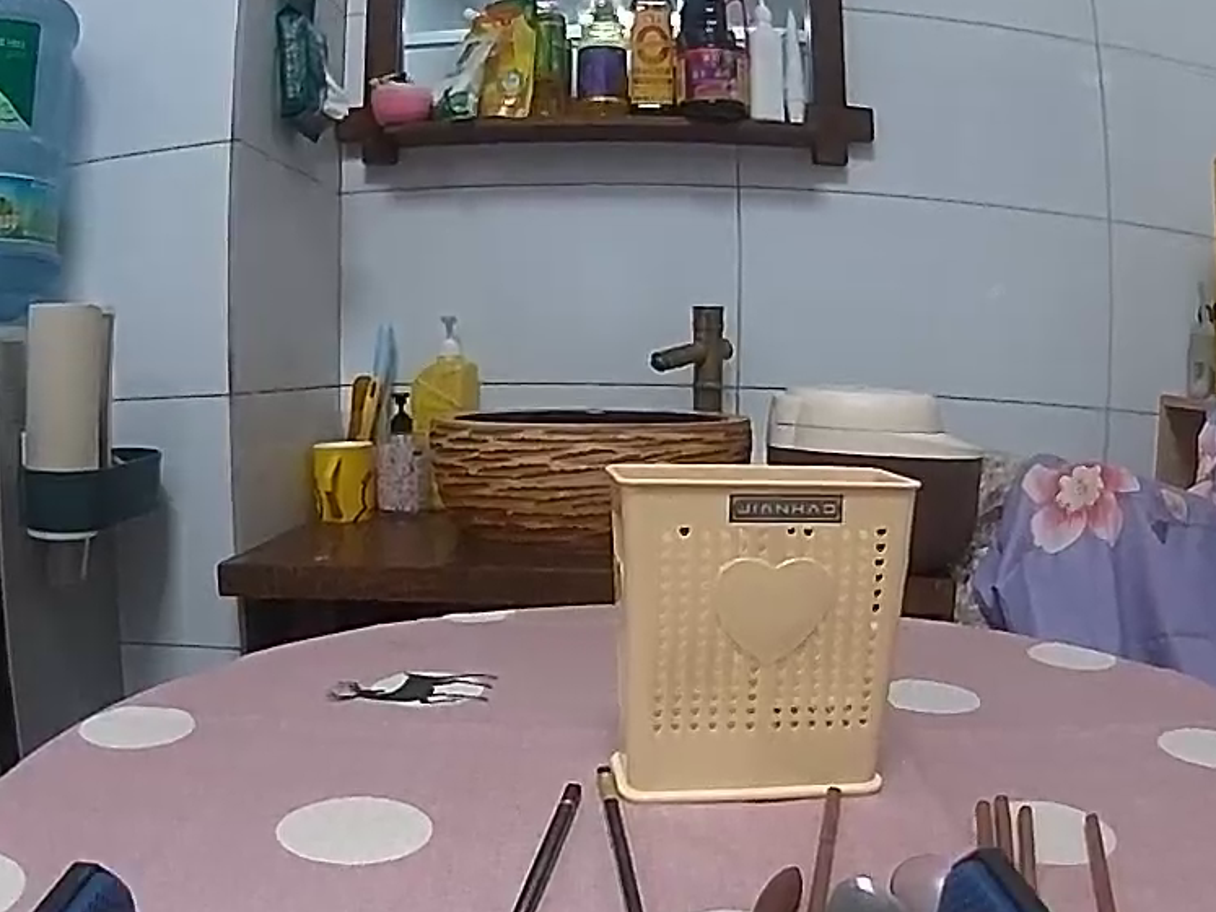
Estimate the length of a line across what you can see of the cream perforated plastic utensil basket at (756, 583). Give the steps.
True span ≈ 13.3 cm
Edges: (617, 632), (894, 632)
Span in pixels = 894 - 617 = 277 px
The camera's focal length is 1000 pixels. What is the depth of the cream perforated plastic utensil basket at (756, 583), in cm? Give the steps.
Depth = focal length · true span / span in pixels = 1000 · 13.3 / 277 = 48.0 cm
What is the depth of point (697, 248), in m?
1.389
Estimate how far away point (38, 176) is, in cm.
93.4
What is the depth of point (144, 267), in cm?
107.2
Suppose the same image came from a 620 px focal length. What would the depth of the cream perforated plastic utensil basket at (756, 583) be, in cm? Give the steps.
Depth = focal length · true span / span in pixels = 620 · 13.3 / 277 = 29.8 cm
